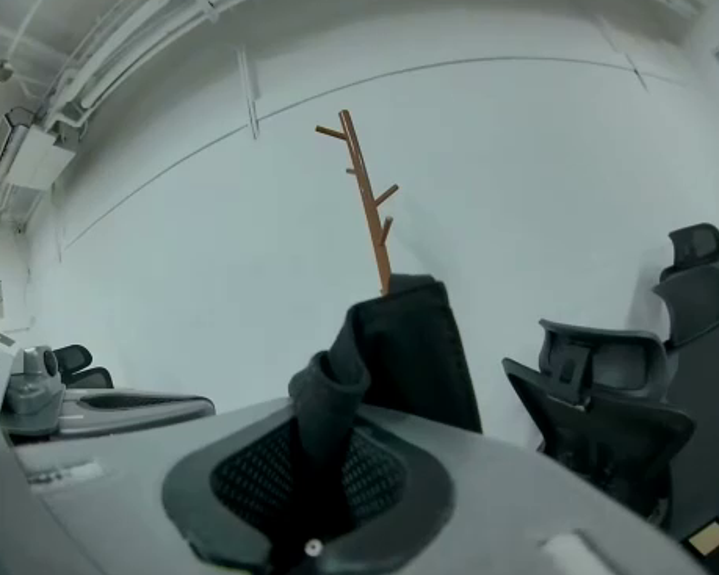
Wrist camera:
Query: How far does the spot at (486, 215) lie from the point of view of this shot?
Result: The distance from the camera to the spot at (486, 215) comes out to 87.9 centimetres.
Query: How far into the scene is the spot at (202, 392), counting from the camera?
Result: From the lens, the spot at (202, 392) is about 105.6 centimetres away.
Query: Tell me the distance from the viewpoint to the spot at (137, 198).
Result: The camera is separated from the spot at (137, 198) by 103.3 centimetres.
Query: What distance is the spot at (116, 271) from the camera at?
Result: In this image, the depth of the spot at (116, 271) is roughly 108.1 centimetres.
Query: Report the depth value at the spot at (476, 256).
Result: The photo places the spot at (476, 256) at a depth of 89.4 centimetres.
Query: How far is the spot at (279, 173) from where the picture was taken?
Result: The camera depth at the spot at (279, 173) is 94.4 centimetres.
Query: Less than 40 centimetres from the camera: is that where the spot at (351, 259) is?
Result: no
